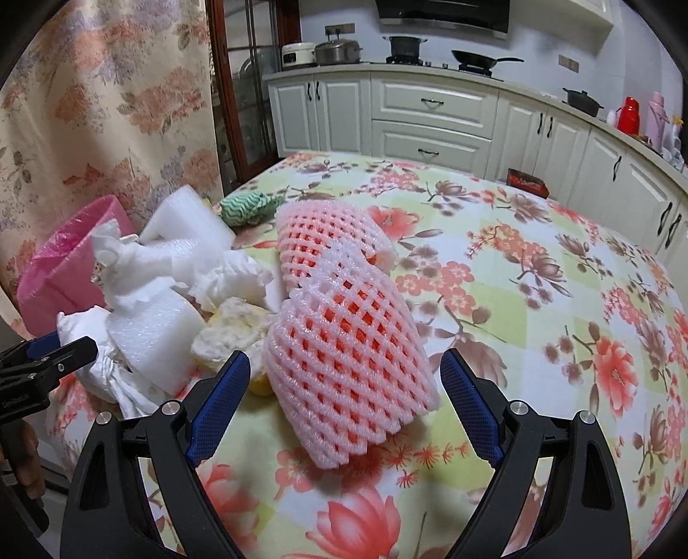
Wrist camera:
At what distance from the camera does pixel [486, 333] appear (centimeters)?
18.1 cm

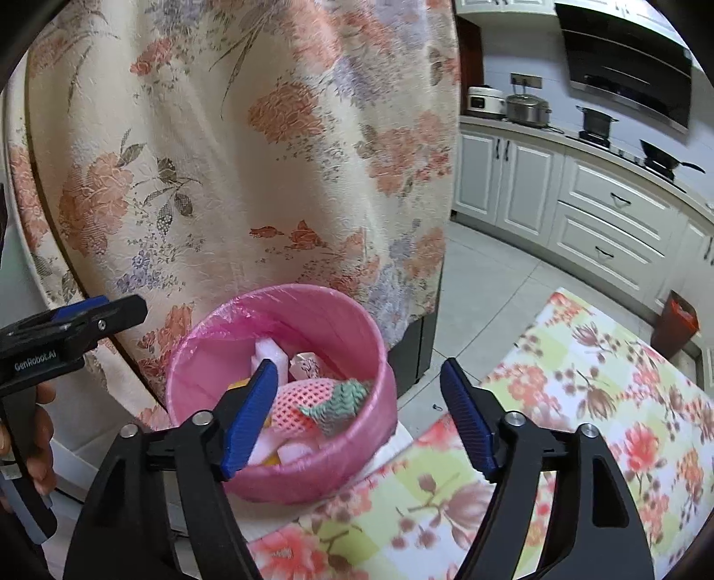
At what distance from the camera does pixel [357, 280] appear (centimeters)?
40.1 cm

